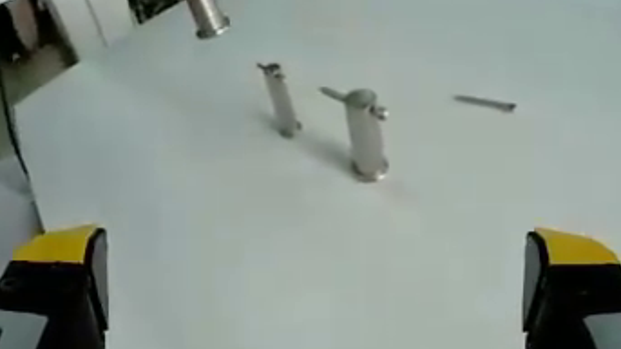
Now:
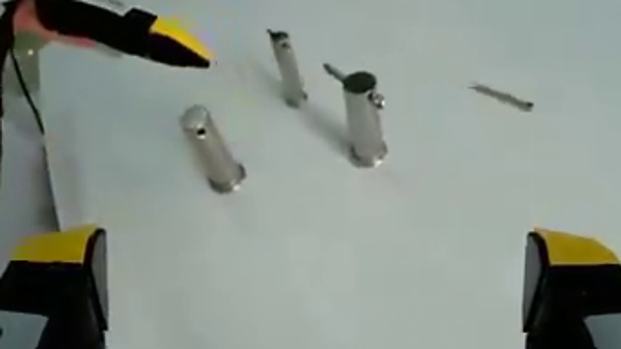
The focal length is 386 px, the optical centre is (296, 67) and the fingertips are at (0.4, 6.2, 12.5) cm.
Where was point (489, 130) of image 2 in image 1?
[478, 136]
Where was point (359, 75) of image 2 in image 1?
[358, 91]
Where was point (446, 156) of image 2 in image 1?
[444, 162]
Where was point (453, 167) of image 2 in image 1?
[452, 170]
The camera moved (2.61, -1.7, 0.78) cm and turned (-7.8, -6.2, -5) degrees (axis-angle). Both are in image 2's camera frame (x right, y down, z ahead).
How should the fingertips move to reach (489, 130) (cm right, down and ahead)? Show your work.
Same point in image 1: (478, 136)
Lens distortion: large, but it has little effect on this depth
With the camera's turn undone = (478, 136) rotated by (7.8, 6.2, 5) degrees = (523, 103)
Shift in x = 523 - 489 = 34 px
Pixels from centre = 523 - 296 = 227 px
Depth = (focal length · move right - pixels from centre · move ahead) / shift = (386 · 2.61 - 227 · 0.78) / 34 = (1007.46 - 177.06) / 34 = 830.4 / 34 = 24.4 cm
Right of the camera ≈ 13.5 cm
Down from the camera ≈ 4.4 cm
Offset = (right, down, depth) - fingertips = (13.5, 4.4, 24.4) - (0.4, 6.2, 12.5) = (13.1, -1.8, 11.9) cm
If I closed now, would that point be between the fingertips? no
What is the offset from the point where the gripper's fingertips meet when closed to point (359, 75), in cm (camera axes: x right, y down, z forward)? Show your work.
Same point in image 1: (358, 91)
Lens distortion: small
With the camera's turn undone = (358, 91) rotated by (7.8, 6.2, 5) degrees = (402, 46)
Shift in x = 402 - 359 = 43 px
Pixels from centre = 402 - 296 = 106 px
Depth = (focal length · move right - pixels from centre · move ahead) / shift = (386 · 2.61 - 106 · 0.78) / 43 = (1007.46 - 82.68) / 43 = 924.78 / 43 = 21.5 cm
Right of the camera = (x - centre x) · depth / focal length = (359 - 296) · 21.5 / 386 = 3.5 cm
Down from the camera = (y - centre y) · depth / focal length = (75 - 67) · 21.5 / 386 = 0.4 cm
Offset = (right, down, depth) - fingertips = (3.5, 0.4, 21.5) - (0.4, 6.2, 12.5) = (3.1, -5.8, 9.0) cm
If I closed now, would that point be between the fingertips? no
